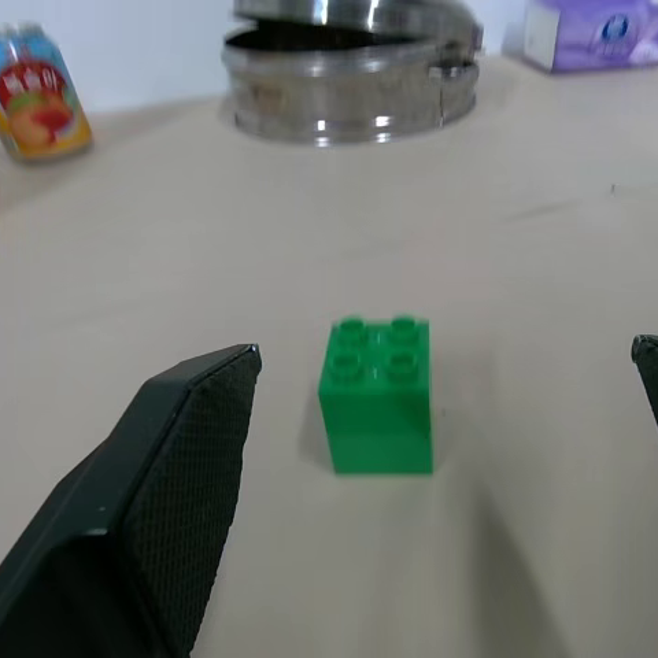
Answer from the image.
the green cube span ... 4.7 centimetres
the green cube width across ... 3.1 centimetres
